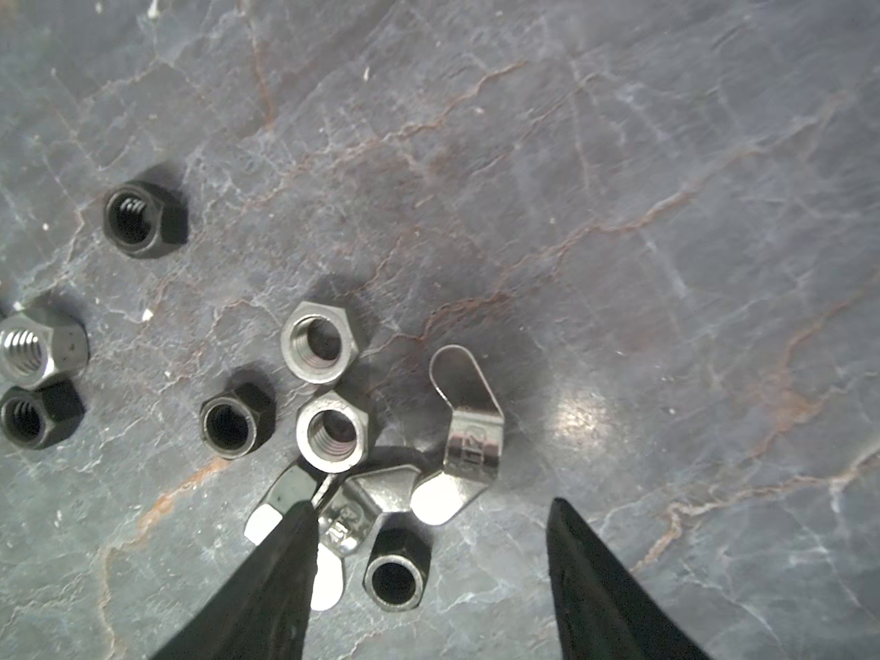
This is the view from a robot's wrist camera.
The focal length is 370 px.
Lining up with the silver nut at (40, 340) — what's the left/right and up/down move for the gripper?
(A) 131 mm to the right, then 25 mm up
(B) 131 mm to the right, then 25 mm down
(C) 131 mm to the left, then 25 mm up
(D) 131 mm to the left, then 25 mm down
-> (C) 131 mm to the left, then 25 mm up
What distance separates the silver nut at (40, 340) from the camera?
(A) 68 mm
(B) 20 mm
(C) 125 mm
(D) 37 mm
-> (C) 125 mm
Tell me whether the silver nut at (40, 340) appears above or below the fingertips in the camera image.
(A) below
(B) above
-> (B) above
